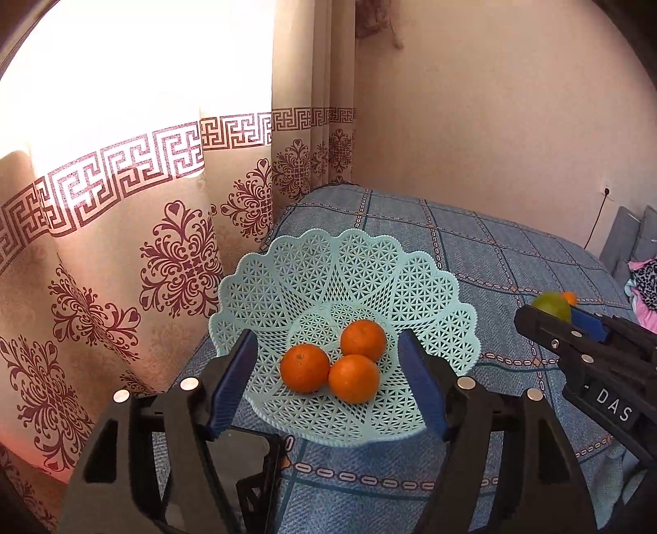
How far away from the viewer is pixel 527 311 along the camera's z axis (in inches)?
4.51

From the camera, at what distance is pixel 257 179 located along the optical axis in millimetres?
341

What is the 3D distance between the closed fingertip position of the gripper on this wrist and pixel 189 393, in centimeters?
7.9

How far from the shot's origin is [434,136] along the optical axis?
0.926 metres

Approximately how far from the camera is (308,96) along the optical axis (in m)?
0.440

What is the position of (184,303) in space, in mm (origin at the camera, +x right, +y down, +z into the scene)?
(-157, 38, 248)

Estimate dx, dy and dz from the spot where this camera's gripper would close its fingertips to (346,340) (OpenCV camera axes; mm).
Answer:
(17, 21, 63)

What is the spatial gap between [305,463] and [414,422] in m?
0.080

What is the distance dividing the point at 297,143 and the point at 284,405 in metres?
0.481

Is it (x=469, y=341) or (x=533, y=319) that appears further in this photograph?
(x=469, y=341)

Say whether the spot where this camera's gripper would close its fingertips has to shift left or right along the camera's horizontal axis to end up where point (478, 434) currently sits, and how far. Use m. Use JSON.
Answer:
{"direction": "right", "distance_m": 0.043}

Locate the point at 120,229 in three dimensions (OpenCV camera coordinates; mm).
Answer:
(-170, -33, 157)

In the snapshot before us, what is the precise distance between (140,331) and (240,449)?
0.463 ft

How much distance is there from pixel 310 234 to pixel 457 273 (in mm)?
204

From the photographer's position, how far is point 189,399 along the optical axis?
6.3 centimetres

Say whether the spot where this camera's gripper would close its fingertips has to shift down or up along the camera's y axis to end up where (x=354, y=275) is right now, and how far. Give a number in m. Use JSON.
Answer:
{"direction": "up", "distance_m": 0.028}

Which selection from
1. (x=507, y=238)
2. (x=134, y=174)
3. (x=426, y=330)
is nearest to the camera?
(x=134, y=174)

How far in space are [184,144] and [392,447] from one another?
0.982ft

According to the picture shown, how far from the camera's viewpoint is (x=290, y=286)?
10.08 inches

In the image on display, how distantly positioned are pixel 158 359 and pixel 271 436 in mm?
149

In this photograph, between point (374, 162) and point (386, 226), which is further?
point (374, 162)

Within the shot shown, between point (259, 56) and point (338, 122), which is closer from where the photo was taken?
point (259, 56)

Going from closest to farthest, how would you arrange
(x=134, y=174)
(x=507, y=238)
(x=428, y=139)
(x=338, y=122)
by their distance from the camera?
(x=134, y=174), (x=507, y=238), (x=338, y=122), (x=428, y=139)

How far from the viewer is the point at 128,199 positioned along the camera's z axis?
15.9cm

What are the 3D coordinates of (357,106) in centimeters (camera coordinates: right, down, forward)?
(13.8, -71.3, 93.3)

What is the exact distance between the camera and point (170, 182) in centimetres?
18.5

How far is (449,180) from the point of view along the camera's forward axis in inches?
40.15
